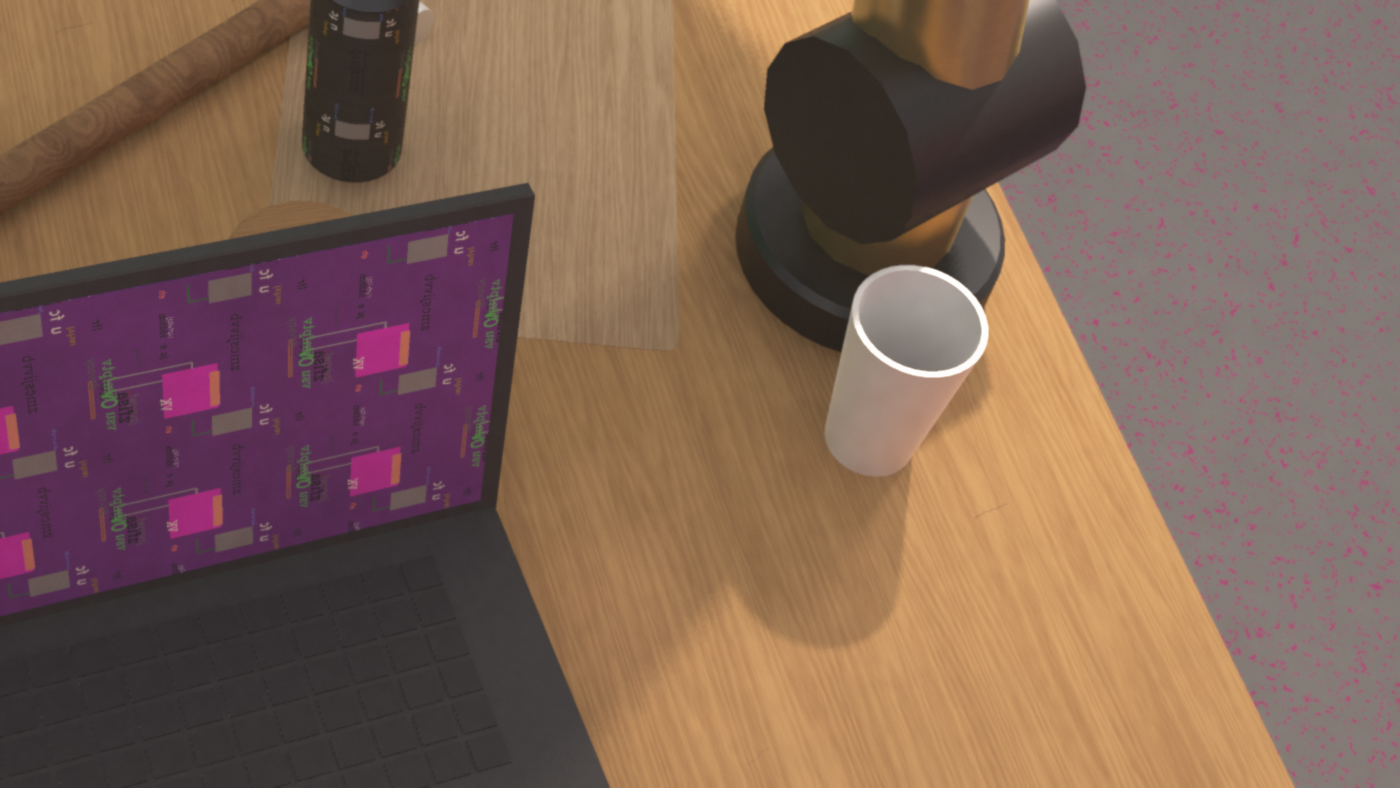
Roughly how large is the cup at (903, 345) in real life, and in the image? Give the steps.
Actual size ≈ 11.0 cm
Endpoints: (831, 451), (950, 277)
Size in the image = sqrt((950 - 831)^2 + (451 - 277)^2) = 211 px
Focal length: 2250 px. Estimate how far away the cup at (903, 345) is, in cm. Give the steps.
Depth = focal length * actual size / size in the image = 2250 * 11.0 / 211 = 117.3 cm
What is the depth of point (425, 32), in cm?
125.1
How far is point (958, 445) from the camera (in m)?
1.161
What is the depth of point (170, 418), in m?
0.931
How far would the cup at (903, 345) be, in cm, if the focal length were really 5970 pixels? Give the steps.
Depth = focal length * actual size / size in the image = 5970 * 11.0 / 211 = 311.2 cm
